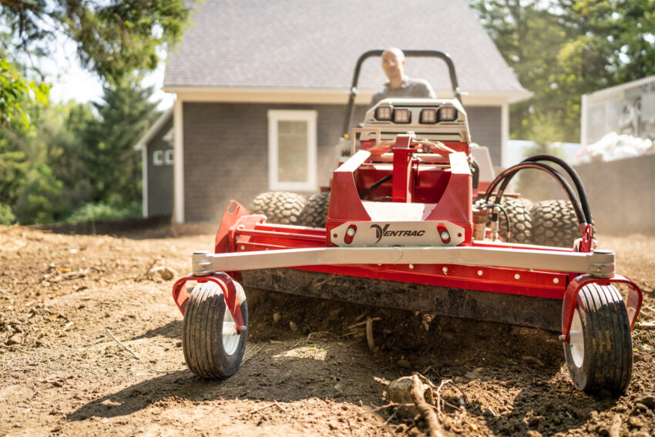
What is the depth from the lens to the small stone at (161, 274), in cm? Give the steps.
Edge pixels: (148, 271), (176, 275)
Physical size across the line of sight ≈ 28.6 cm
Apparent size = √((176 − 148)² + (275 − 271)²) = 28 px
Focal length ≈ 630 px
Distance = focal length × physical size ÷ apparent size = 630 × 28.6 ÷ 28 = 643.5 cm
